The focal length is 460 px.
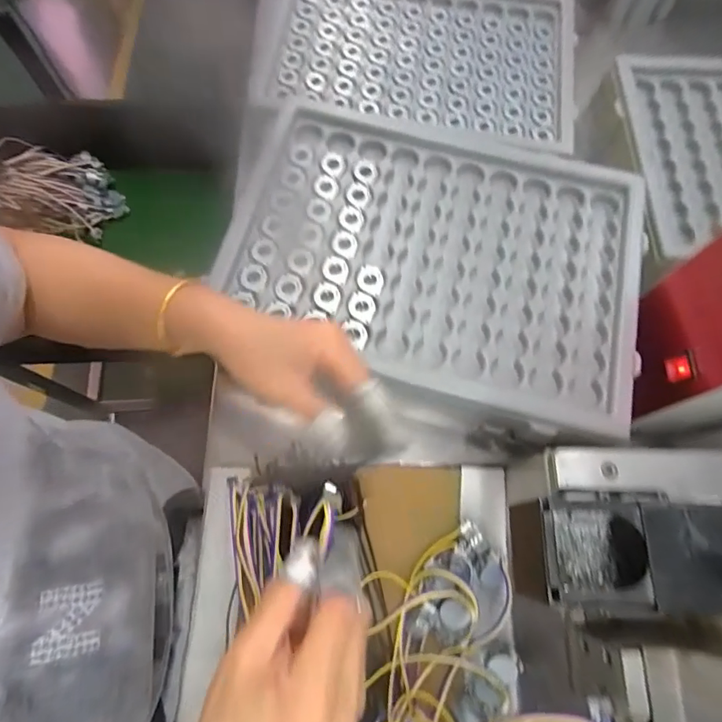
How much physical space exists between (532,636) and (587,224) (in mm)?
389

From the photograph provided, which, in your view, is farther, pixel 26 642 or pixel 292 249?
pixel 292 249

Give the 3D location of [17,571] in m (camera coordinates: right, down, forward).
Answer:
(-0.146, 0.090, 0.199)

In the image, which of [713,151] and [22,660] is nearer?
[22,660]

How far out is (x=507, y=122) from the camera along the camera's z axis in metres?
0.572

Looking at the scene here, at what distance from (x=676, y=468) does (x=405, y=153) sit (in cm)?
39.0

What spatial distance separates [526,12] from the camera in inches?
25.47

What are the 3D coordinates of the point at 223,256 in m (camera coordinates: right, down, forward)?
(-0.129, -0.098, 0.432)

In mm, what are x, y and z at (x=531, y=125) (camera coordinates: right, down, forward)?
(215, -298, 571)

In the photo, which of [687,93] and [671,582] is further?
[687,93]

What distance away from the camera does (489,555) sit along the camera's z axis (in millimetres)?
387

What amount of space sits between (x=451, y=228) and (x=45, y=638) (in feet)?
1.456

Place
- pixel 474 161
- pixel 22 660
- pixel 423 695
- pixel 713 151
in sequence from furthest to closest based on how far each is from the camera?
pixel 713 151
pixel 474 161
pixel 423 695
pixel 22 660

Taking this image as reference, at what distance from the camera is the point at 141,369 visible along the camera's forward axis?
31.54 inches

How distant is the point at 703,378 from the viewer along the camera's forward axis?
36.5 centimetres

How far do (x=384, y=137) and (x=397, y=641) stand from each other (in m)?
0.483

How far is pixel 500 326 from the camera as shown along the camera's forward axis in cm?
43.5

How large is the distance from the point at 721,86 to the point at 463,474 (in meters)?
0.608

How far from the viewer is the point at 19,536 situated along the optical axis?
202mm

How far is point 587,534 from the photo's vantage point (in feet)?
0.971

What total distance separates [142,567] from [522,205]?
1.504 feet

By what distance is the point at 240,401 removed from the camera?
0.625 m

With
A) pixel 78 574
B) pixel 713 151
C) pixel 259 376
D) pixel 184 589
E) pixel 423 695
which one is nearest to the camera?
pixel 78 574
